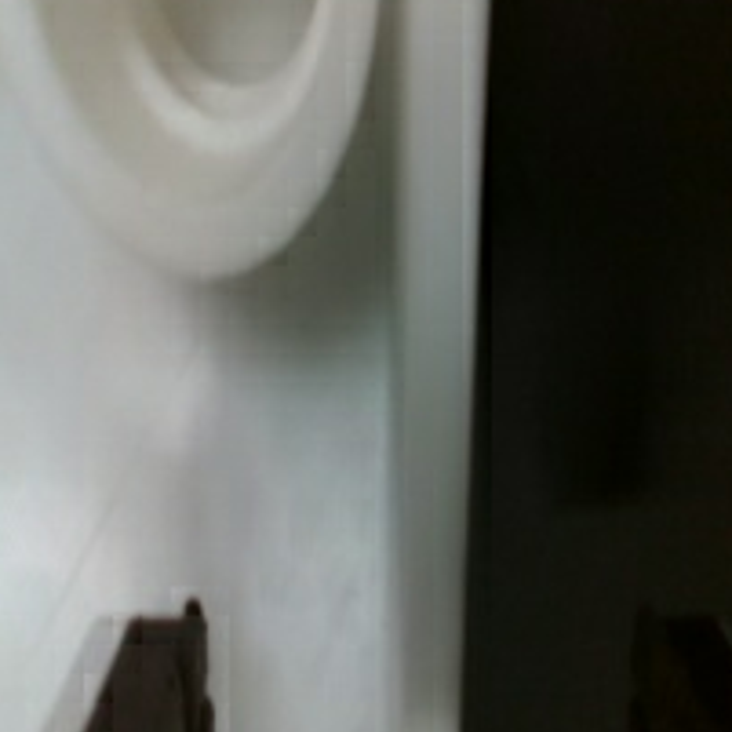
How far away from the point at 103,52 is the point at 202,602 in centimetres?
5.3

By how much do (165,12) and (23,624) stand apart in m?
0.064

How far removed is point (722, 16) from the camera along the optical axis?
80 mm

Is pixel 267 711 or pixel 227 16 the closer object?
pixel 227 16

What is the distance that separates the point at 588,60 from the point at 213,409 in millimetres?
64

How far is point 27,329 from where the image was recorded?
0.290 ft

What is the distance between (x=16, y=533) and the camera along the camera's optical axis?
96mm

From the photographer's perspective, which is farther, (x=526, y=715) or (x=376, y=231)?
(x=526, y=715)

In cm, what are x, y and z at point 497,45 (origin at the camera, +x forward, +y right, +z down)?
(8.1, 1.9, -2.6)

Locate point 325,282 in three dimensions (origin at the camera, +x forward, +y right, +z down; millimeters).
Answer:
(87, -6, -7)

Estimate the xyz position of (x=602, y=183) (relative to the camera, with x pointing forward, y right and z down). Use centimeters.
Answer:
(8.6, 3.6, -1.5)

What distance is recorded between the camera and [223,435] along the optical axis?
0.093 metres

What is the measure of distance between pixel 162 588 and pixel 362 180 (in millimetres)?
52

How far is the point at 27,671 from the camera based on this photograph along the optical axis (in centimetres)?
10.3

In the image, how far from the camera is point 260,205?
0.239 feet

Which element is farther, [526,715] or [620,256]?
[526,715]

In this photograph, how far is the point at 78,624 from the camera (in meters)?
0.101

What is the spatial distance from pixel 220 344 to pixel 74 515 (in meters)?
0.030

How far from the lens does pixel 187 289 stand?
0.286 ft

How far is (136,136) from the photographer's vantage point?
0.240 ft

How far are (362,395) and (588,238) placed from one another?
0.123ft
